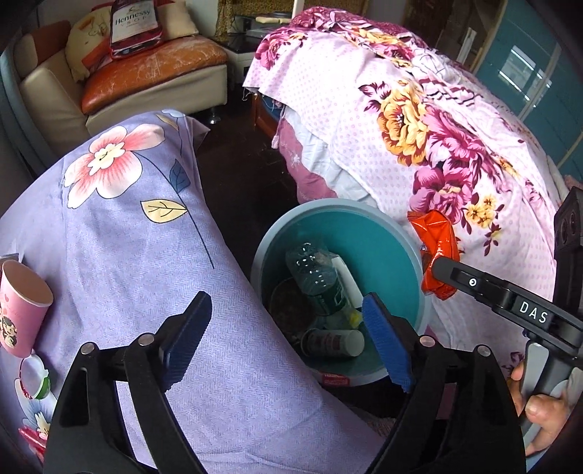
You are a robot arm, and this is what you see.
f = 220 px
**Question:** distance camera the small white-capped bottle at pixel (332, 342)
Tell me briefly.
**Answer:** Looking through the camera, the small white-capped bottle at pixel (332, 342) is about 29.2 centimetres away.

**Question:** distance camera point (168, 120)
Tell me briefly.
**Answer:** Looking through the camera, point (168, 120) is about 28.0 centimetres away.

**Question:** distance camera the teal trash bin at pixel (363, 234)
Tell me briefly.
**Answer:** Looking through the camera, the teal trash bin at pixel (363, 234) is about 33.0 centimetres away.

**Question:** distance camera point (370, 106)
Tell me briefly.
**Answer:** Looking through the camera, point (370, 106) is about 30.2 centimetres away.

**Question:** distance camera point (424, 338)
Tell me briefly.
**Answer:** Looking through the camera, point (424, 338) is about 6.9 centimetres away.

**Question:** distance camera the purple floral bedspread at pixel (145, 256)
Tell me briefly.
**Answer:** Looking through the camera, the purple floral bedspread at pixel (145, 256) is about 17.2 centimetres away.

